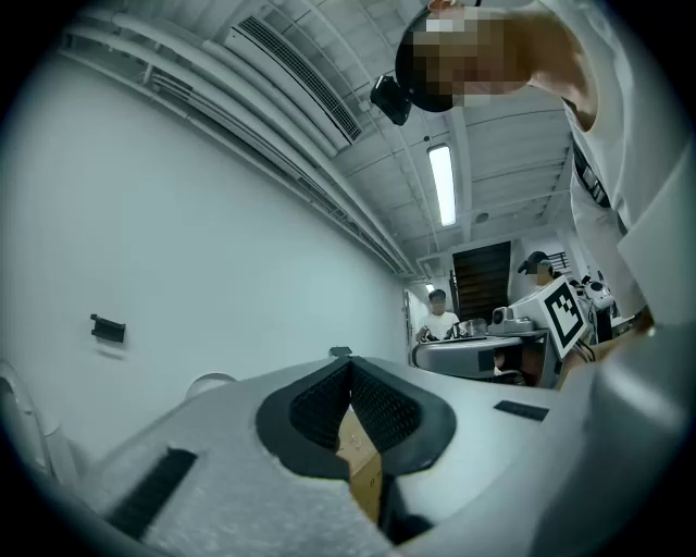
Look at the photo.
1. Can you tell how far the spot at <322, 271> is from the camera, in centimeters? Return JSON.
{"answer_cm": 170.7}
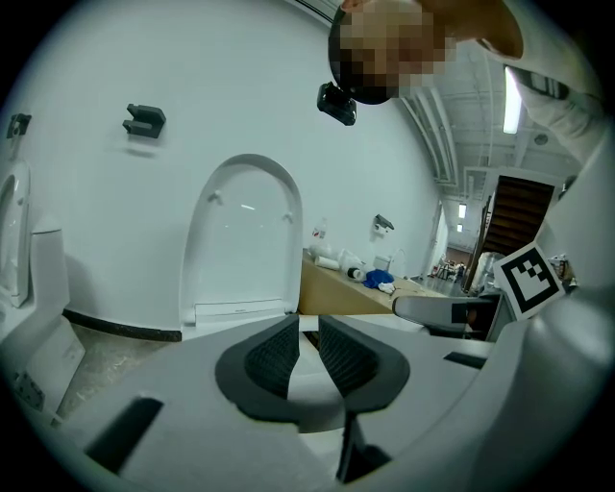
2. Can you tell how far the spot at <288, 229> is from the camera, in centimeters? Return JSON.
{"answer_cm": 53.7}
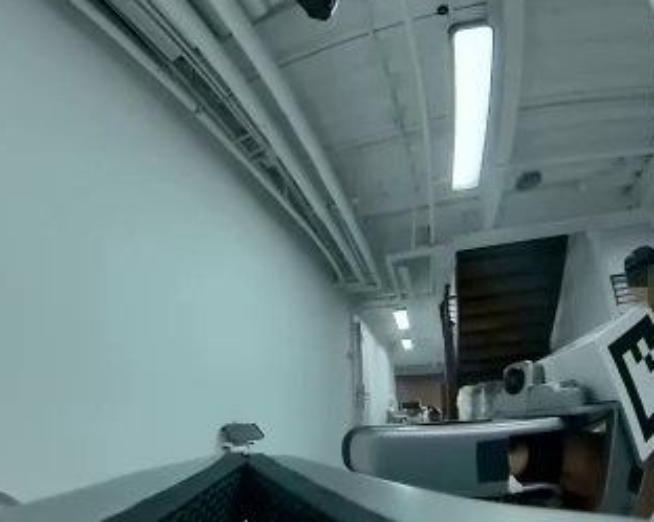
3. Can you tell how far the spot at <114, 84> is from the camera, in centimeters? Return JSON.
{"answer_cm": 100.6}
